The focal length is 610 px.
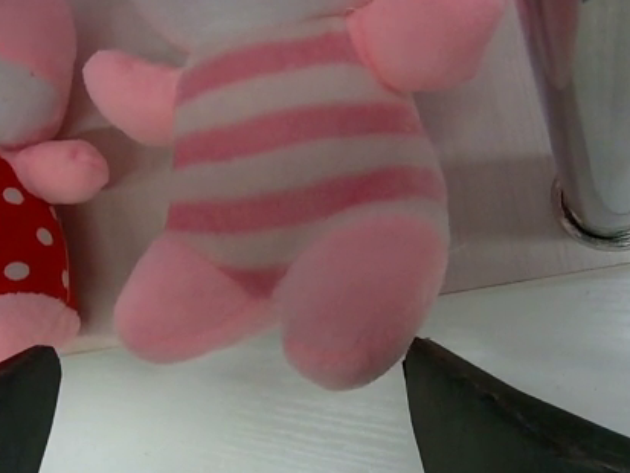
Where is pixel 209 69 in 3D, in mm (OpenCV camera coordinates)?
(-28, -44, 161)

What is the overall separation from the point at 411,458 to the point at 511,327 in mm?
68

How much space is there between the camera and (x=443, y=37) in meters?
0.137

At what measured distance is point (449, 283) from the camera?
18.9cm

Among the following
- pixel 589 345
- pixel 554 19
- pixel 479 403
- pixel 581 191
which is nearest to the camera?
pixel 554 19

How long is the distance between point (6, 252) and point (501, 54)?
17.6 cm

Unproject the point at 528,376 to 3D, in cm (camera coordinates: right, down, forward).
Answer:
(8.2, 5.4, 23.7)

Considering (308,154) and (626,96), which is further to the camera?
(308,154)

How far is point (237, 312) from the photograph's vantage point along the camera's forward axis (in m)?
0.161

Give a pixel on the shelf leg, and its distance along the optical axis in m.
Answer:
[615, 61], 0.071 m

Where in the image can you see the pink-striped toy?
[287,168]

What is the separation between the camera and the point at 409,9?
137 millimetres

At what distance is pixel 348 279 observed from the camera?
12.9 cm

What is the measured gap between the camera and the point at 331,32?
14.6cm

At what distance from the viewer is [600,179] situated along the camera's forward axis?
119mm

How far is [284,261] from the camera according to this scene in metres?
0.144

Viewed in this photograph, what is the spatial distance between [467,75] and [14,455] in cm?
12.9

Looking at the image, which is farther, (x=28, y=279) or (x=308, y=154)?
(x=28, y=279)
